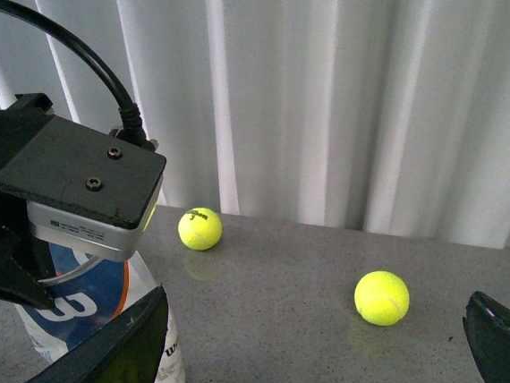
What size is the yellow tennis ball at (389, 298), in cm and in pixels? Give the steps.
Real size: about 6.6 cm
Endpoints: (354, 298), (409, 298)
Size in pixels = 409 - 354 = 55 px
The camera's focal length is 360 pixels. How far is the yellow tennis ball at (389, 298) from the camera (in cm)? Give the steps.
Depth = focal length * real size / size in pixels = 360 * 6.6 / 55 = 43.2 cm
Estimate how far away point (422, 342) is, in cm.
43.6
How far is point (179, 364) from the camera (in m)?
0.299
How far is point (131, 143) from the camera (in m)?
0.191
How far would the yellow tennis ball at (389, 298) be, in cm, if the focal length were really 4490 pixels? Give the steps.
Depth = focal length * real size / size in pixels = 4490 * 6.6 / 55 = 538.8 cm
